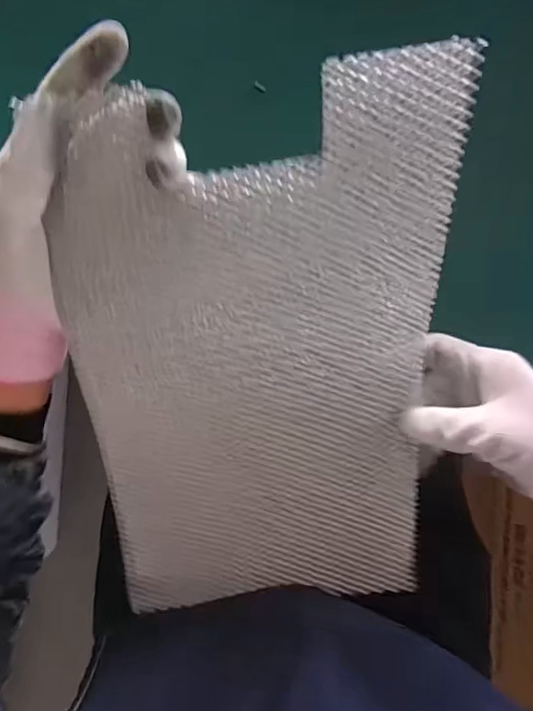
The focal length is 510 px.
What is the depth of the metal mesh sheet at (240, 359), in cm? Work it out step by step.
Opposite edges: (330, 57), (330, 593)
Actual size ≈ 30.9 cm
Size in the image = 593 - 57 = 536 px
Depth = focal length × actual size / size in the image = 510 × 30.9 / 536 = 29.4 cm
